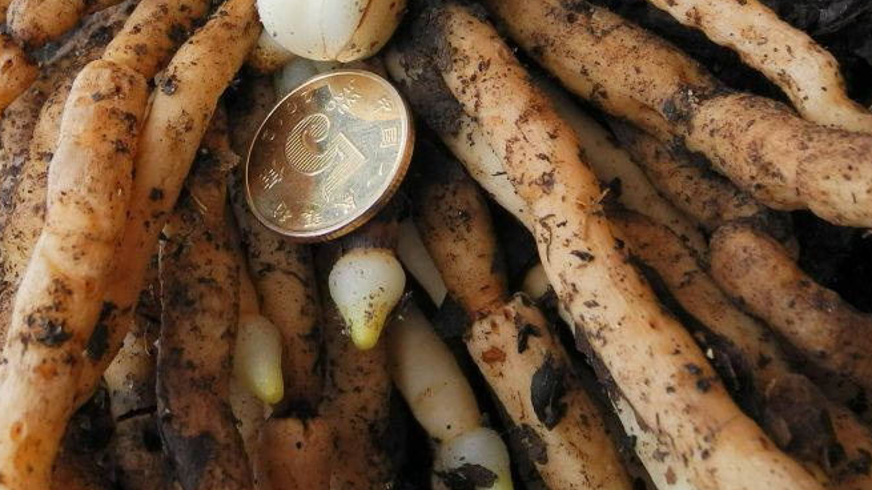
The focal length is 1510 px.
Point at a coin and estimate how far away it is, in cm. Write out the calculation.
Location: (329, 156)
Edges: (264, 224), (393, 85)
Apparent size = √((393 − 264)² + (224 − 85)²) = 190 px
Real size ≈ 2.1 cm
Depth = focal length × real size / apparent size = 1510 × 2.1 / 190 = 16.7 cm
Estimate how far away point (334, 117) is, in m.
0.165
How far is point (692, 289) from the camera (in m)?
0.156
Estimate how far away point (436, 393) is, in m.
0.168
